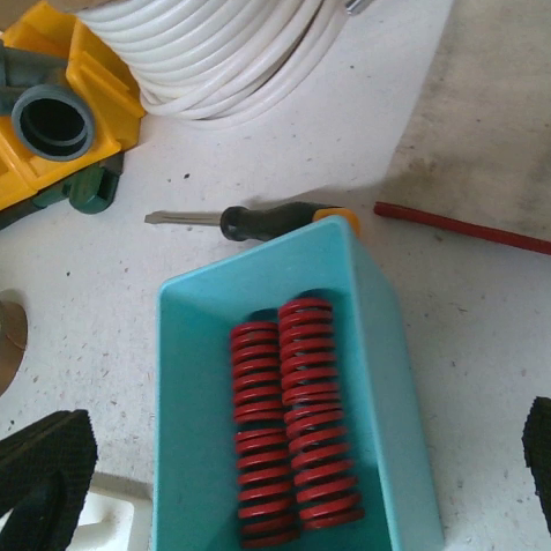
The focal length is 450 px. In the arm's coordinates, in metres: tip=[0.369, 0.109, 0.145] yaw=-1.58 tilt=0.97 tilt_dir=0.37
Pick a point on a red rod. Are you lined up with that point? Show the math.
Red rod: at (508, 239)
Spot straight below the gripper: (447, 445)
Error right in the picture ≈ 0.042 m
Error up in the picture ≈ 0.087 m
Picture right, in the arm's axes = (cos(yaw), sin(yaw)) = (cos(-1.58), sin(-1.58)) = (-0.009, -1.000)
Picture up, in the arm's axes = (-sin(yaw), cos(yaw)) = (1.000, -0.009)
Move = error right * picture right + error up * picture up = 0.042 * (-0.009, -1.000) + 0.087 * (1.000, -0.009) = (0.087, -0.043) m
Target = tip + move = (0.369, 0.109) + (0.087, -0.043) = (0.456, 0.066) m
Length of the move = sqrt(0.087^2 + (-0.043)^2) = 0.097 m
Lined up (within 0.02 m)? 0.097 >= 0.02, so no
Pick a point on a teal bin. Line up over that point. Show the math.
Teal bin: at (191, 460)
Spot straight below the gripper: (447, 445)
Error right in the picture ≈ -0.107 m
Error up in the picture ≈ -0.007 m
Picture right, in the arm's axes = (cos(yaw), sin(yaw)) = (cos(-1.58), sin(-1.58)) = (-0.009, -1.000)
Picture up, in the arm's axes = (-sin(yaw), cos(yaw)) = (1.000, -0.009)
Move = error right * picture right + error up * picture up = -0.107 * (-0.009, -1.000) + (-0.007) * (1.000, -0.009) = (-0.006, 0.107) m
Target = tip + move = (0.369, 0.109) + (-0.006, 0.107) = (0.363, 0.216) m
Length of the move = sqrt((-0.006)^2 + 0.107^2) = 0.107 m
Lined up before moving (within 0.02 m)? 0.107 >= 0.02, so no
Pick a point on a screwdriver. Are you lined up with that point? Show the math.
Screwdriver: at (267, 220)
Spot straight below the gripper: (447, 445)
Error right in the picture ≈ -0.085 m
Error up in the picture ≈ 0.128 m
Picture right, in the arm's axes = (cos(yaw), sin(yaw)) = (cos(-1.58), sin(-1.58)) = (-0.009, -1.000)
Picture up, in the arm's axes = (-sin(yaw), cos(yaw)) = (1.000, -0.009)
Move = error right * picture right + error up * picture up = -0.085 * (-0.009, -1.000) + 0.128 * (1.000, -0.009) = (0.129, 0.084) m
Target = tip + move = (0.369, 0.109) + (0.129, 0.084) = (0.498, 0.193) m
Length of the move = sqrt(0.129^2 + 0.084^2) = 0.154 m
Lined up (within 0.02 m)? 0.154 >= 0.02, so no
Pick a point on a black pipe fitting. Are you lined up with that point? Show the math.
Black pipe fitting: at (29, 106)
Spot straight below the gripper: (447, 445)
Error right in the picture ≈ -0.262 m
Error up in the picture ≈ 0.243 m
Picture right, in the arm's axes = (cos(yaw), sin(yaw)) = (cos(-1.58), sin(-1.58)) = (-0.009, -1.000)
Picture up, in the arm's axes = (-sin(yaw), cos(yaw)) = (1.000, -0.009)
Move = error right * picture right + error up * picture up = -0.262 * (-0.009, -1.000) + 0.243 * (1.000, -0.009) = (0.245, 0.260) m
Target = tip + move = (0.369, 0.109) + (0.245, 0.260) = (0.614, 0.369) m
Length of the move = sqrt(0.245^2 + 0.260^2) = 0.357 m
Lined up (within 0.02 m)? 0.357 >= 0.02, so no
